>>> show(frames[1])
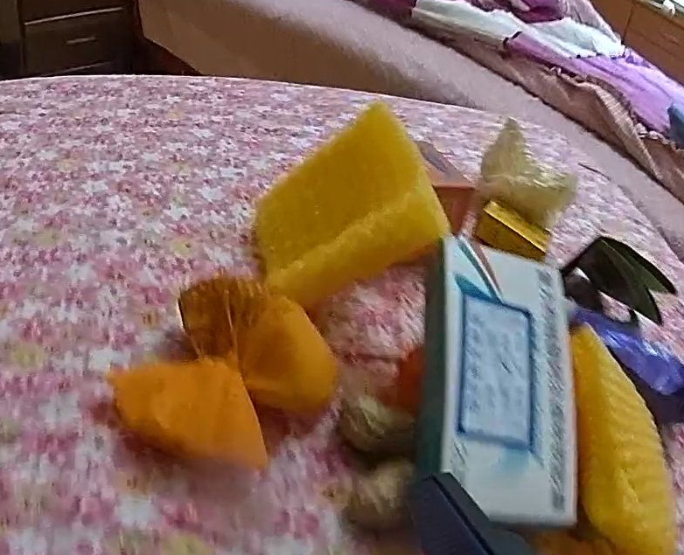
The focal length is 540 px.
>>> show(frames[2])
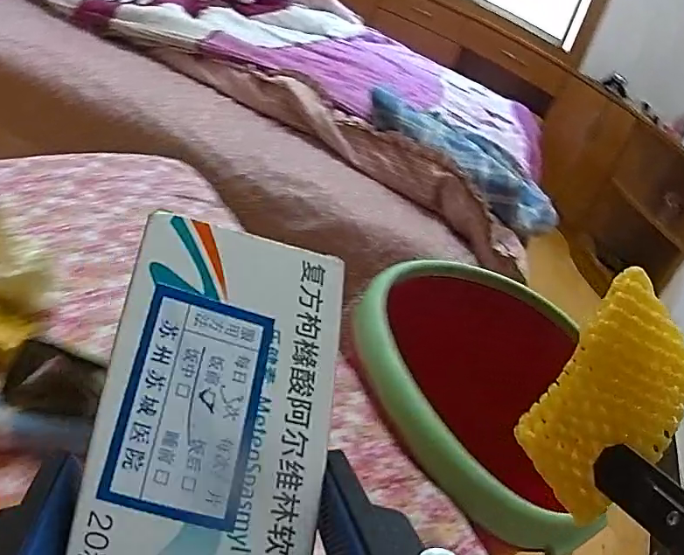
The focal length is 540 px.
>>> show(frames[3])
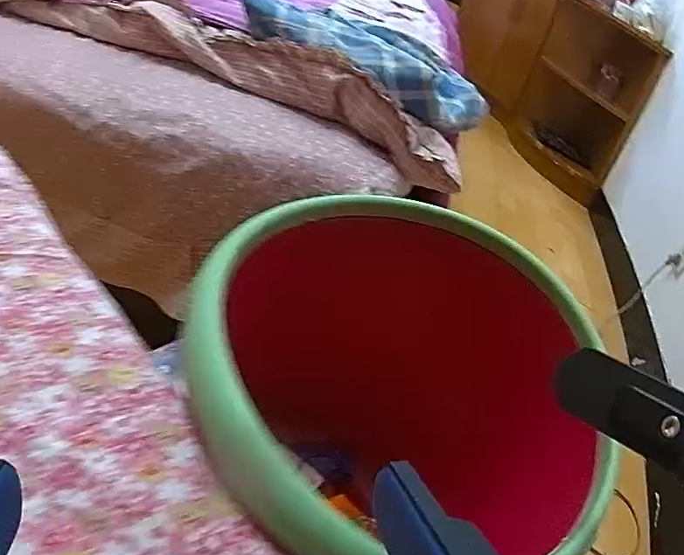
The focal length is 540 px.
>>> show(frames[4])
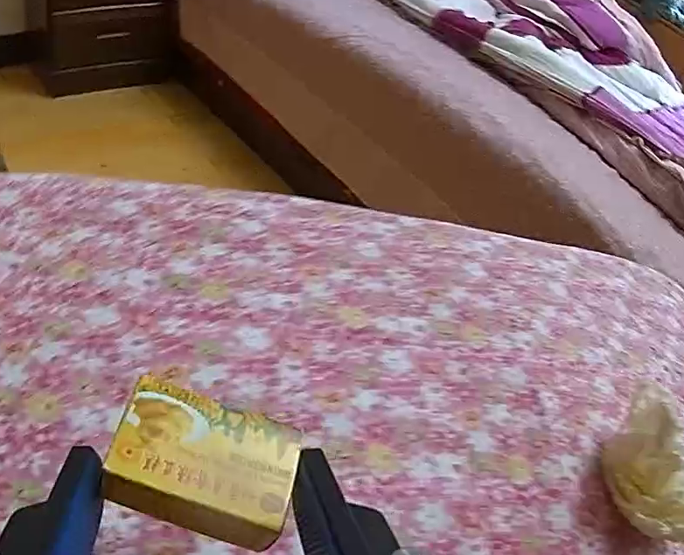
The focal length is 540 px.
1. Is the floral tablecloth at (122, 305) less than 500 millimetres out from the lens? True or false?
True
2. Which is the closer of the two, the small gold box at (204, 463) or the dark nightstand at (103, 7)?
The small gold box
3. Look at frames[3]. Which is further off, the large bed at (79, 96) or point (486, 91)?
Point (486, 91)
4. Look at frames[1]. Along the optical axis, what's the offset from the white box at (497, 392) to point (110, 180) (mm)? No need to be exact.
Approx. 101 millimetres
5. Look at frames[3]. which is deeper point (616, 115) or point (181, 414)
Point (616, 115)
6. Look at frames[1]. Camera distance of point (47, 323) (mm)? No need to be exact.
Approx. 172 millimetres
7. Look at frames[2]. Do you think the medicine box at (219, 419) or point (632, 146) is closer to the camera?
The medicine box at (219, 419)
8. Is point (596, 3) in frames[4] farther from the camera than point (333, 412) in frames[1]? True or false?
True
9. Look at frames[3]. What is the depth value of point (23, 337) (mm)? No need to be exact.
Approx. 203 millimetres
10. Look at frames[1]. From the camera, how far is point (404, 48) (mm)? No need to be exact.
Approx. 1044 millimetres
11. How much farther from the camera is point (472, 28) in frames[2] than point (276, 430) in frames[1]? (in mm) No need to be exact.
2602 millimetres
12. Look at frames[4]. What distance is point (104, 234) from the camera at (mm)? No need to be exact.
Approx. 227 millimetres
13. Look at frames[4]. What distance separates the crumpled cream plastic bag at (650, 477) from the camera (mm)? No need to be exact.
Approx. 190 millimetres
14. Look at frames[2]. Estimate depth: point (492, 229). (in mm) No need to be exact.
Approx. 800 millimetres
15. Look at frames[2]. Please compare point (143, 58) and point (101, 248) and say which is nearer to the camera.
Point (101, 248)
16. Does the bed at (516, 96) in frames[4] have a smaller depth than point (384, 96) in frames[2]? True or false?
False
